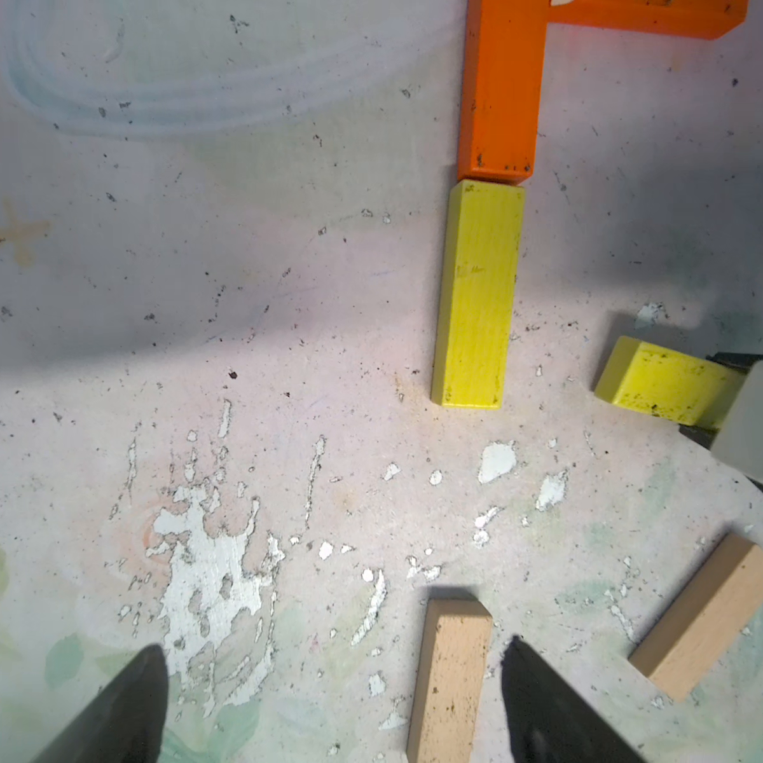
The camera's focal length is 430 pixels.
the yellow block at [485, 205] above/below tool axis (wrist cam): up by 0.077 m
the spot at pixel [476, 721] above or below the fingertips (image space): below
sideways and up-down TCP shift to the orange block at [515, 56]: right by 0.072 m, then up by 0.127 m
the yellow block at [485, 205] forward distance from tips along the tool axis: 0.131 m
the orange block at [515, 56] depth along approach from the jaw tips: 0.150 m
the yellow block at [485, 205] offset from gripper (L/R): right by 0.062 m
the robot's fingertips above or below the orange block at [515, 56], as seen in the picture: below
